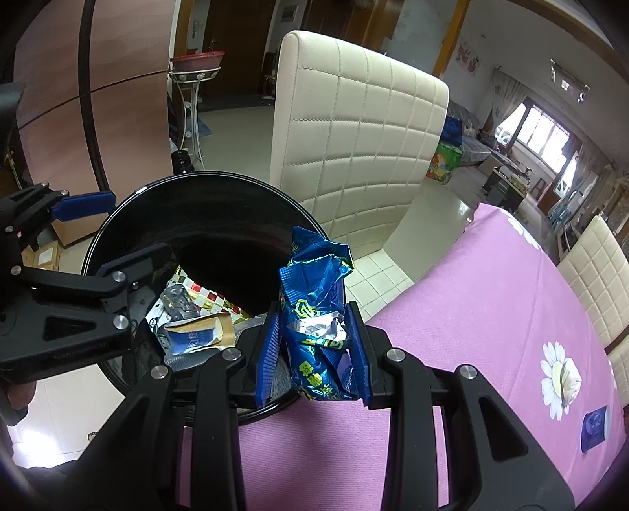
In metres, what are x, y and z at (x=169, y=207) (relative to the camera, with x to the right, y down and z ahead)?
(-0.146, -0.046, 0.213)

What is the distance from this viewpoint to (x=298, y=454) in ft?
0.37

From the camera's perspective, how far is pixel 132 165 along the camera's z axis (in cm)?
90.0

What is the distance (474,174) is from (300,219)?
3.97 m

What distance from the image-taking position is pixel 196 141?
1.36 metres

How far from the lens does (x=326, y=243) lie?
0.11 metres

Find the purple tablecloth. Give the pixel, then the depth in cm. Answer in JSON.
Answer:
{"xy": [491, 295], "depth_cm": 24.6}

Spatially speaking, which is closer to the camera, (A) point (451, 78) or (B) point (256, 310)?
(B) point (256, 310)

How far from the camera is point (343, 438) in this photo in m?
0.12

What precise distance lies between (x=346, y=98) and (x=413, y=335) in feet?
0.99

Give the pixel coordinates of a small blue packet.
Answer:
(593, 426)

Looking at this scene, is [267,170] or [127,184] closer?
[127,184]

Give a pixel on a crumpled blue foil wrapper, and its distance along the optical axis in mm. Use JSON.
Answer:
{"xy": [314, 307], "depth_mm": 100}

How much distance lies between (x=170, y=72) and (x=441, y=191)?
101.45 inches

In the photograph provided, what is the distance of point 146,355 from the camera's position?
23.0cm

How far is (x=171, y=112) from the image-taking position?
1.28 metres

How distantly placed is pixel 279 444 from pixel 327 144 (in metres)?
0.34

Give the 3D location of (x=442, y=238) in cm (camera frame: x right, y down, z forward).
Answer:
(99.2, -11.3, 169.1)

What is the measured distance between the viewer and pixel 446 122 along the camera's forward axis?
2.07 meters

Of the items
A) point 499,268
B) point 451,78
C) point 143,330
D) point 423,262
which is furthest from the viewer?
point 451,78
